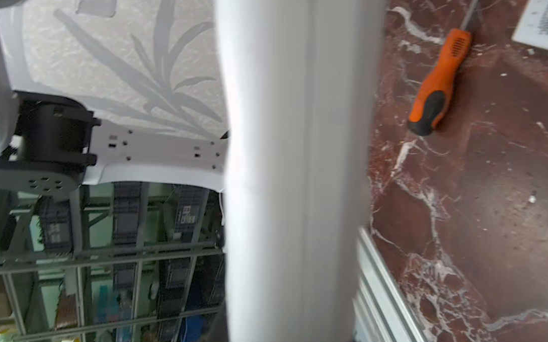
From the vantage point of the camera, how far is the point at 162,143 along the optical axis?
44.1cm

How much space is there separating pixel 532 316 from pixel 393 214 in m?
0.160

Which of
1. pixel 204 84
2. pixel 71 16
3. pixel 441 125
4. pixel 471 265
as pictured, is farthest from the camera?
pixel 204 84

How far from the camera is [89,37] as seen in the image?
64.8 centimetres

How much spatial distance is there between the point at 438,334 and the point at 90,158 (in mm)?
403

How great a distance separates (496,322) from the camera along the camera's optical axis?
301 mm

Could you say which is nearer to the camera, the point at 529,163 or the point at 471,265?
the point at 529,163

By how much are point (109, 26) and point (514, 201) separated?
69.4 cm

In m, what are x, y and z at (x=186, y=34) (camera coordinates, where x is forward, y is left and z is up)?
(0.691, 0.185, 0.272)

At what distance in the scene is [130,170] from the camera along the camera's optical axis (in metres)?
0.413

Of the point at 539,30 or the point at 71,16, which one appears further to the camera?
the point at 71,16

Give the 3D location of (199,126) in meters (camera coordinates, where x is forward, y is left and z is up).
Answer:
(0.855, 0.188, 0.108)

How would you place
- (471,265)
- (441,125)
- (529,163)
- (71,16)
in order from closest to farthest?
(529,163) < (471,265) < (441,125) < (71,16)

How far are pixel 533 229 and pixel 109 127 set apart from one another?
433 mm

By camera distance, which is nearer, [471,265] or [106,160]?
[471,265]

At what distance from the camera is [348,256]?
6.0 cm

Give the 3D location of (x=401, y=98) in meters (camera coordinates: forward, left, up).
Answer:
(0.397, -0.151, 0.082)

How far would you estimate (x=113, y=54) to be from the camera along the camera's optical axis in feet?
2.235

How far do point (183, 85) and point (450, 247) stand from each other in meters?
0.625

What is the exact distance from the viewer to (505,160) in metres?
0.286

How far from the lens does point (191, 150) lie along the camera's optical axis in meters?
0.461

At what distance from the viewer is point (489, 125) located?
0.972 ft

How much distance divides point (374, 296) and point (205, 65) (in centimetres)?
55.4
